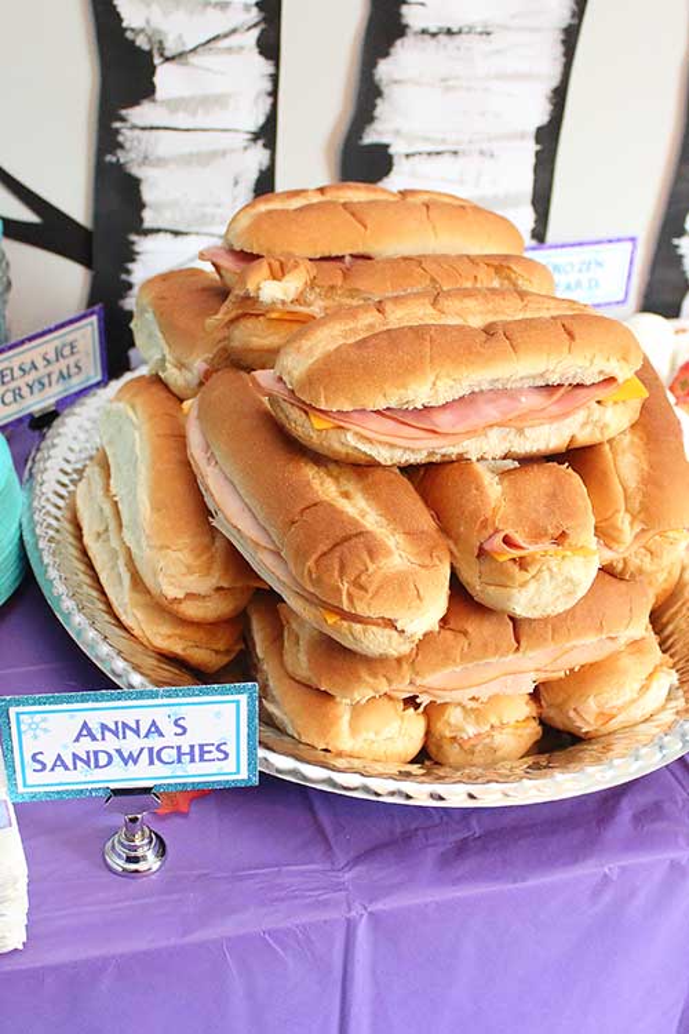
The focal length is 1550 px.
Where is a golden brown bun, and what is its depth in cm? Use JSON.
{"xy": [470, 445], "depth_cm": 62.9}
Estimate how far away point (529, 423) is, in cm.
63.0
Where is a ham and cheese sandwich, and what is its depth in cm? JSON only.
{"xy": [455, 379], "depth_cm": 61.2}
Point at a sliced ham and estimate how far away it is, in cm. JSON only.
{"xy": [454, 411], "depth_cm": 62.6}
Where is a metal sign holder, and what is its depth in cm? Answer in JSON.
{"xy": [134, 834], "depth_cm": 59.6}
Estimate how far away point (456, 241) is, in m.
0.76
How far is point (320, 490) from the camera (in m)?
0.62
